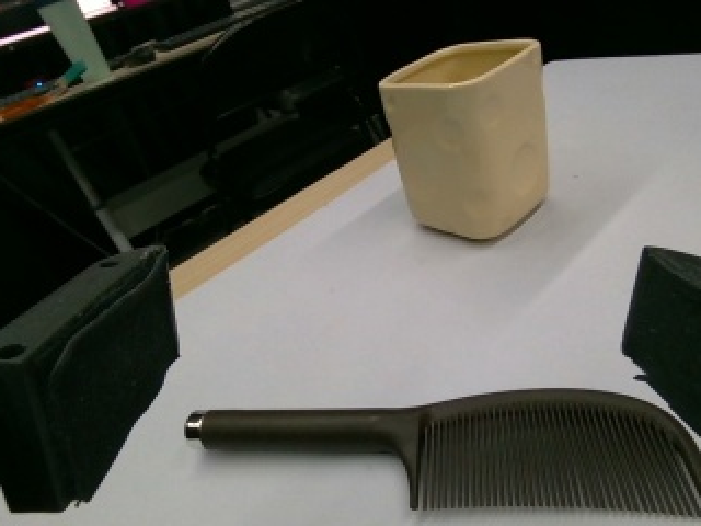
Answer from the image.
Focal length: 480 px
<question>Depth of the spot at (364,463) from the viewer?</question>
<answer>0.210 meters</answer>
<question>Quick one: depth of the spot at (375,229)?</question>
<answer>0.378 meters</answer>
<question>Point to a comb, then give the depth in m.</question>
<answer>(472,450), 0.193 meters</answer>
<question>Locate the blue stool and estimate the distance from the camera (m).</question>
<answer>no blue stool visible</answer>
